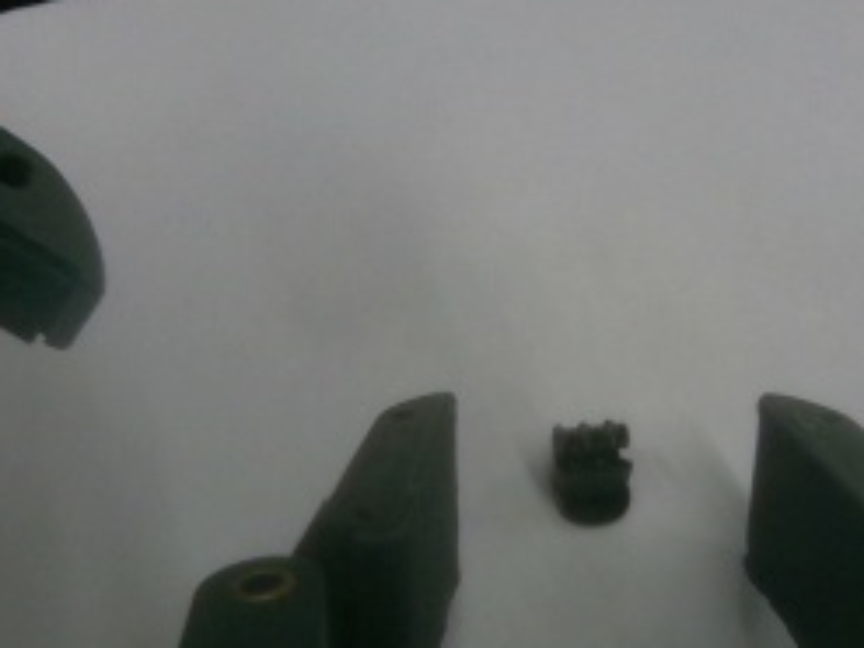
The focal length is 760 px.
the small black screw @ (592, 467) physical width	1.2 cm.
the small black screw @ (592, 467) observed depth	11.5 cm.
